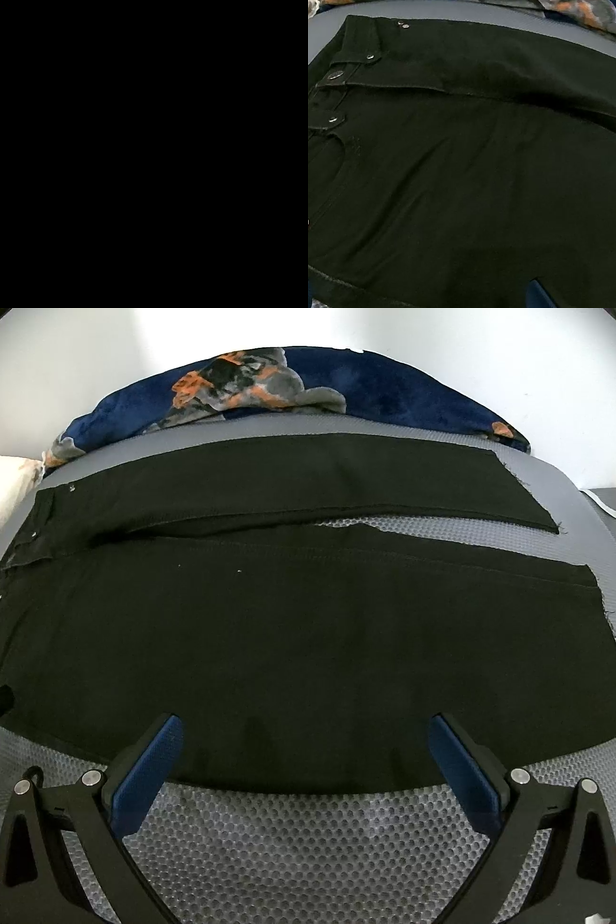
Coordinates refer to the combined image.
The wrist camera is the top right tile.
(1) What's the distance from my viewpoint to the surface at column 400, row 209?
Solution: 6.1 inches
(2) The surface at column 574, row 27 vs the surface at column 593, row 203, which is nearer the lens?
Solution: the surface at column 593, row 203
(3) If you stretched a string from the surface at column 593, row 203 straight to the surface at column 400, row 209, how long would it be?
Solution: 5.7 inches
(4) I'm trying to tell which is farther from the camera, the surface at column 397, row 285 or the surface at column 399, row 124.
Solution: the surface at column 399, row 124
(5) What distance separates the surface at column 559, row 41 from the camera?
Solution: 13.8 inches
